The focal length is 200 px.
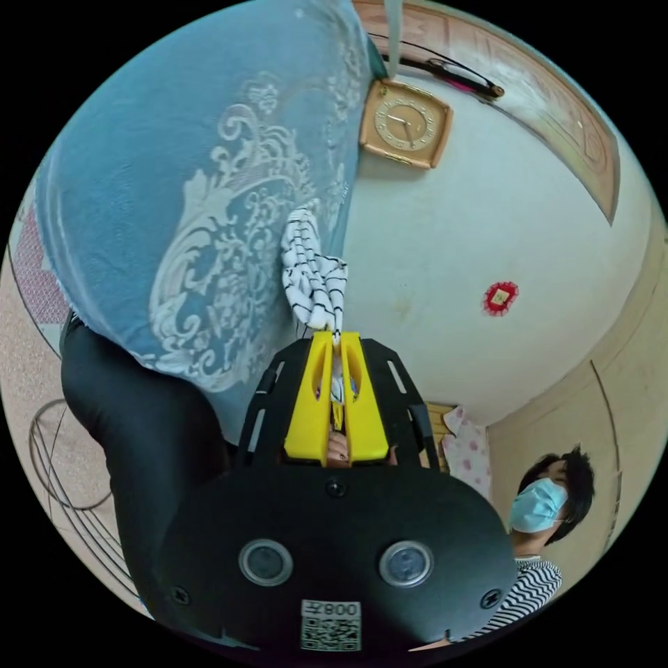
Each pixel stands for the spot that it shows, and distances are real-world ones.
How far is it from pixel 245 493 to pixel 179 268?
199 millimetres

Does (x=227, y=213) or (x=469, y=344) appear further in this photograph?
(x=469, y=344)

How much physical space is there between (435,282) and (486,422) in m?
3.268

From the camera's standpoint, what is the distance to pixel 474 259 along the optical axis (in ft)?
3.861

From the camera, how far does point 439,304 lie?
1.527 meters

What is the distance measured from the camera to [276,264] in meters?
0.388

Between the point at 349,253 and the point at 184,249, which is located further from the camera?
the point at 349,253

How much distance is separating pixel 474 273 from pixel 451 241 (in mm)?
336

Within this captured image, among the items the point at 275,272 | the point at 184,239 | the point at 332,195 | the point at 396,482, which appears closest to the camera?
the point at 396,482

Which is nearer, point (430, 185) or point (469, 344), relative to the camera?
point (430, 185)

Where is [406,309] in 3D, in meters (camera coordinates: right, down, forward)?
(0.613, -0.273, 1.648)

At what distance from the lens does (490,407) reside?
8.187 ft

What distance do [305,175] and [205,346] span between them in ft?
1.437

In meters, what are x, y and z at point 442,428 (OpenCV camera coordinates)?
(1.511, 1.261, 2.407)

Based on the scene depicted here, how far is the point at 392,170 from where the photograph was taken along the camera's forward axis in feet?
2.959

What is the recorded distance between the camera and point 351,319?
187.0 cm

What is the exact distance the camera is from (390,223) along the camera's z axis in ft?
3.797

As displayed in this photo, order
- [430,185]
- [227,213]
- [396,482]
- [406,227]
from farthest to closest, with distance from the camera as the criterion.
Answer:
[406,227] → [430,185] → [227,213] → [396,482]

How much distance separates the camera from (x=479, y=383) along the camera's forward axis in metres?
2.131

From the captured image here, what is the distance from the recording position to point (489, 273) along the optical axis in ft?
3.960

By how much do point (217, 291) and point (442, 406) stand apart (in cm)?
319.8

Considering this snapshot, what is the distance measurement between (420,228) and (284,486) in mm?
1474

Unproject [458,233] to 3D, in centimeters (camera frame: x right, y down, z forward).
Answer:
(84.1, -74.0, 108.5)
